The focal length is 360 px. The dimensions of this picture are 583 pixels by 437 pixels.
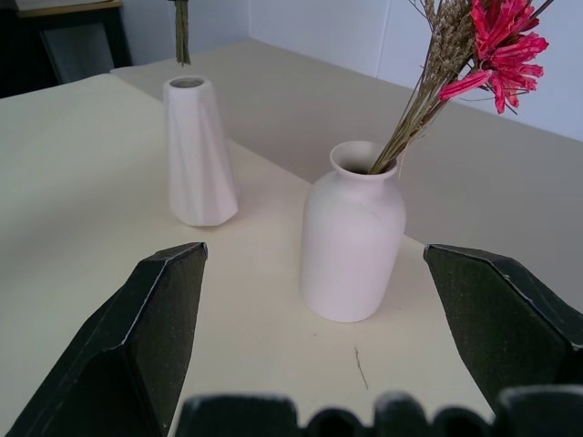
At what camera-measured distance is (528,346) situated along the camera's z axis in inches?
2.54

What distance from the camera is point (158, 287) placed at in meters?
0.07

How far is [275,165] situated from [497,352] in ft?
1.43

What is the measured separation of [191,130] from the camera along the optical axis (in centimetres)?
32.3

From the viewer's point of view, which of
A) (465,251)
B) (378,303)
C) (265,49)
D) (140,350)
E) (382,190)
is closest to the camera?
(140,350)

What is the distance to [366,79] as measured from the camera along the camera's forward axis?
0.77m

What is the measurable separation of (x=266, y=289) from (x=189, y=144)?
150 mm

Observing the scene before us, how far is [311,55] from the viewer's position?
847 mm

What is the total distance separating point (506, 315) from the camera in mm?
70

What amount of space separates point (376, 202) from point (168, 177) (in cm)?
21.7

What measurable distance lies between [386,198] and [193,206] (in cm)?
20.3

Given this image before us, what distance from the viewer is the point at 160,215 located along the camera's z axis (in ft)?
1.33

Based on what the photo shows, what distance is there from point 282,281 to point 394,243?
0.12 meters

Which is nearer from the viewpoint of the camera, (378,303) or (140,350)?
(140,350)

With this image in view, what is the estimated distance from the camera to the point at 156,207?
41.6 centimetres

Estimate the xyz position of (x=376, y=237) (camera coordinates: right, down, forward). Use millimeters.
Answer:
(61, 14, 247)

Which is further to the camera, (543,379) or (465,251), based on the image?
(465,251)

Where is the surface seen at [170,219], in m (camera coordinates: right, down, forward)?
(-0.128, 0.003, 0.401)

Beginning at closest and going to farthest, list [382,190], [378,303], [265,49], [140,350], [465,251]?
[140,350]
[465,251]
[382,190]
[378,303]
[265,49]

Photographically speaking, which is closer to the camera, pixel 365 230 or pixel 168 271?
pixel 168 271

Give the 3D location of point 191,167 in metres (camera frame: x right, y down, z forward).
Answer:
(-0.090, -0.047, 0.341)

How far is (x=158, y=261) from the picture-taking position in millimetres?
76

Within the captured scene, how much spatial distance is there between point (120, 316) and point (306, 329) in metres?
0.26
